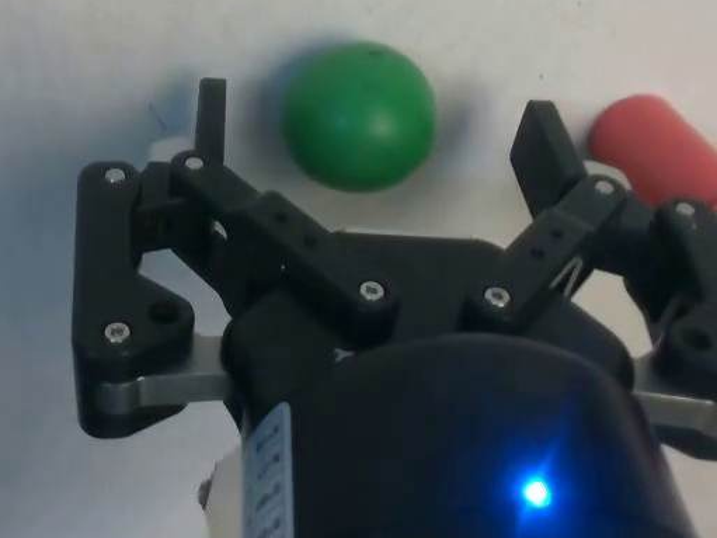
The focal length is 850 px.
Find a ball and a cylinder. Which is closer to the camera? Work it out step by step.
Ball: pixel (359, 114), depth ~ 22.6 cm
Cylinder: pixel (654, 146), depth ~ 25.9 cm
Comparison: 22.6 < 25.9
Closer to the camera: ball
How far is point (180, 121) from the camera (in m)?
0.26
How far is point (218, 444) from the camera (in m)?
0.35
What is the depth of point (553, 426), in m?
0.11
